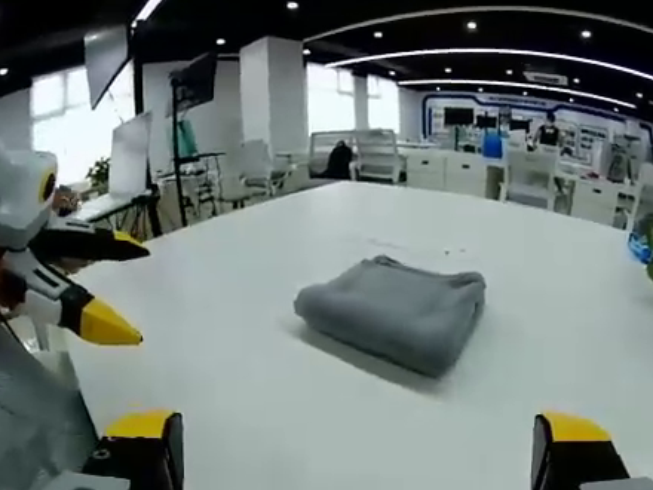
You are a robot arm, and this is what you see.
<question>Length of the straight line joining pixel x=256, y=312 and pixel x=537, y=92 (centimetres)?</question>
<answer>~729.4 centimetres</answer>
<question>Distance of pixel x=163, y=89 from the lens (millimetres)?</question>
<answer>~4120 millimetres</answer>
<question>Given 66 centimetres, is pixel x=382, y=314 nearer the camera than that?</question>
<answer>yes</answer>
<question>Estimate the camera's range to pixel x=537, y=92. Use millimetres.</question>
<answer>~5001 millimetres</answer>
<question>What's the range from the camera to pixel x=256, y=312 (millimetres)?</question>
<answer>~412 millimetres</answer>
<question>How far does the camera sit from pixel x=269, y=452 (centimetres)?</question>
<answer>~20.8 centimetres</answer>
